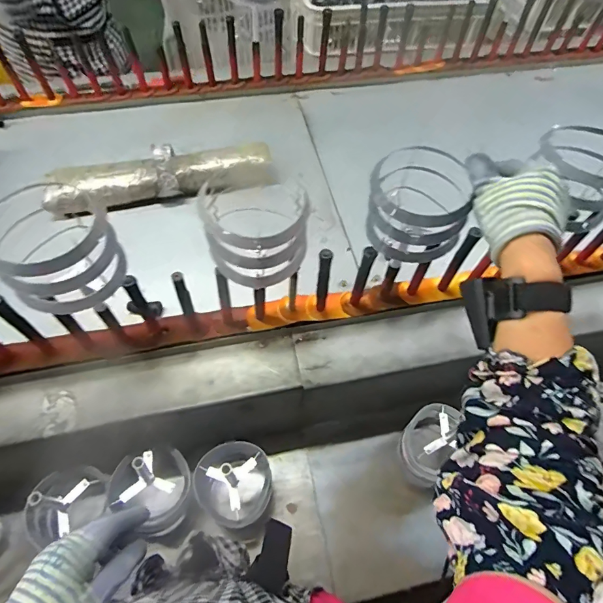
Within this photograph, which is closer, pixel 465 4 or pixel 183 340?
pixel 183 340

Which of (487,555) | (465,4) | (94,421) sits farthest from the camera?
(465,4)

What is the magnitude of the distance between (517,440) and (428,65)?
1024 mm

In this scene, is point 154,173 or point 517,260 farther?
point 154,173

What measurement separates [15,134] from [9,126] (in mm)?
19

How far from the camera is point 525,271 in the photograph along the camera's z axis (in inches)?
12.81

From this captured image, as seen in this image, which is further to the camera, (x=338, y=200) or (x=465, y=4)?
(x=465, y=4)

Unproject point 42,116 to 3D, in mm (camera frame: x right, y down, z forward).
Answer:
(-566, -404, 872)

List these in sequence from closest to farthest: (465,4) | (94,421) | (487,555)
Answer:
(487,555) → (94,421) → (465,4)

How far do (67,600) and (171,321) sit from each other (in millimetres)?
343

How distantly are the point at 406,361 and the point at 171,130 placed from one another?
2.252ft

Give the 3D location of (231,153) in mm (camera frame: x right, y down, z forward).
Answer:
(-133, -281, 759)

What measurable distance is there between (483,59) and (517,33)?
3.74 inches

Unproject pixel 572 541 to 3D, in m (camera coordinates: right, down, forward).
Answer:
(0.168, 0.149, 0.248)

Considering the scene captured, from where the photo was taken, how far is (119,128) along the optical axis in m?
0.876

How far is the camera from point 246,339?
23.87 inches

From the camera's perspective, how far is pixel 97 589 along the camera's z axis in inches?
14.06

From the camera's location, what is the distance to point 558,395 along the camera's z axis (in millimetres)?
285

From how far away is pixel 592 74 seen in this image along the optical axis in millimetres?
1078

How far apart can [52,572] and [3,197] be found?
731mm

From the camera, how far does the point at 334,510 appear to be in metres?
0.679

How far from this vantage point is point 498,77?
104.6 centimetres

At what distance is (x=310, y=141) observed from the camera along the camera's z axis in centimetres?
86.8
